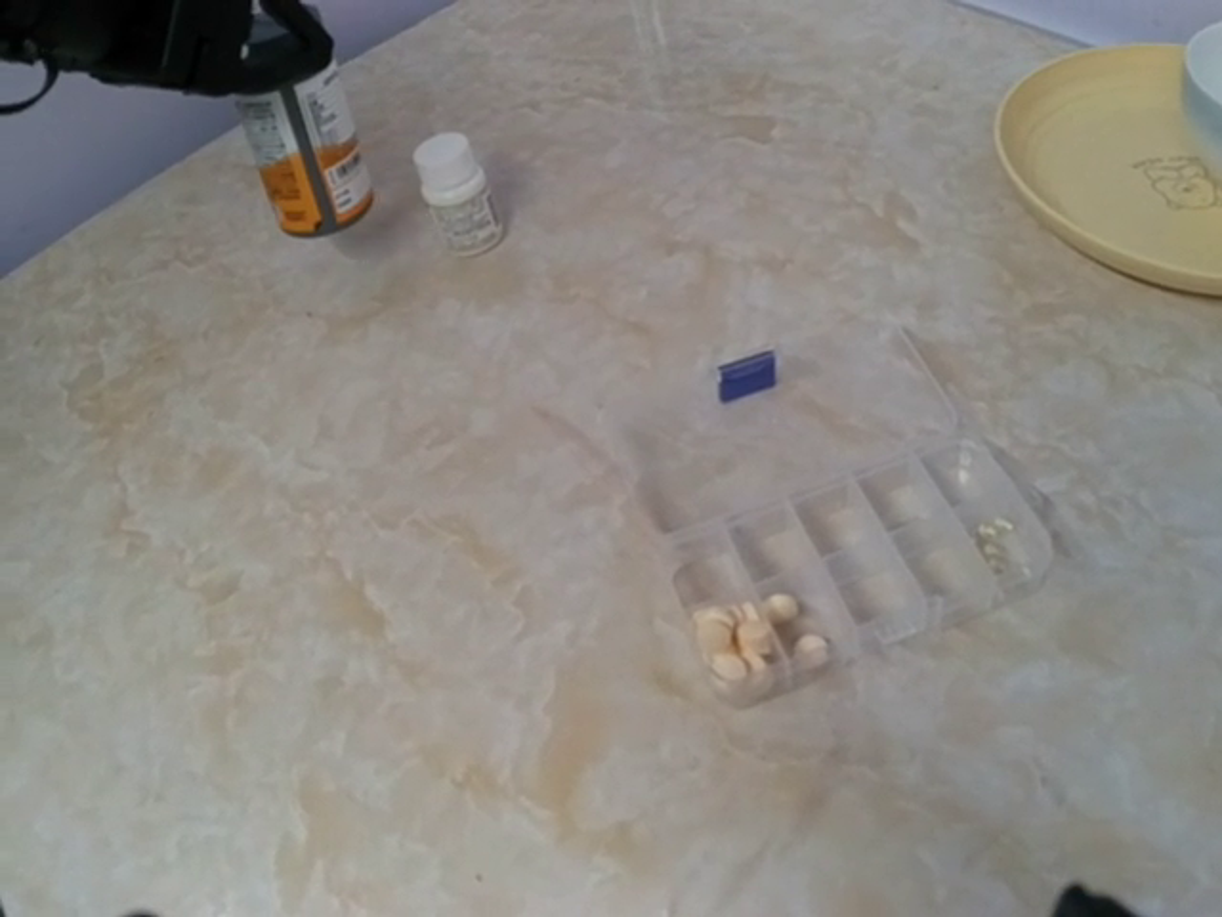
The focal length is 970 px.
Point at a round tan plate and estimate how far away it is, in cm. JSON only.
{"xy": [1093, 134], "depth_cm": 46.3}
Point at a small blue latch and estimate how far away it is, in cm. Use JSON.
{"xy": [745, 377], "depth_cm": 39.9}
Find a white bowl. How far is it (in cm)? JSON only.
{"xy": [1203, 128], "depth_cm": 38.5}
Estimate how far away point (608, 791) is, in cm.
31.0
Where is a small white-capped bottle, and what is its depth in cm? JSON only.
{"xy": [455, 191], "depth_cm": 47.4}
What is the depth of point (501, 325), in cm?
46.6
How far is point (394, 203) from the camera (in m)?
0.555
